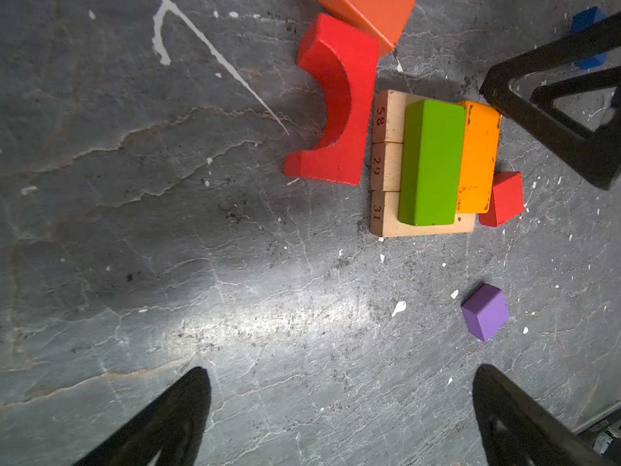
Q: If the rule is 'grab the purple cube at column 484, row 308 unless it is farther from the camera than the green bar', should the purple cube at column 484, row 308 be grabbed? Answer in JSON.
A: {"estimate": "no"}
Q: If the purple cube at column 484, row 308 and the green bar swapped places, would the purple cube at column 484, row 308 end up farther from the camera than it is now? Answer in JSON.
A: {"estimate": "no"}
Q: In the camera image, if the gripper moves a little to the left, is it moving toward or away from the green bar? Answer in JSON.
A: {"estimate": "away from"}
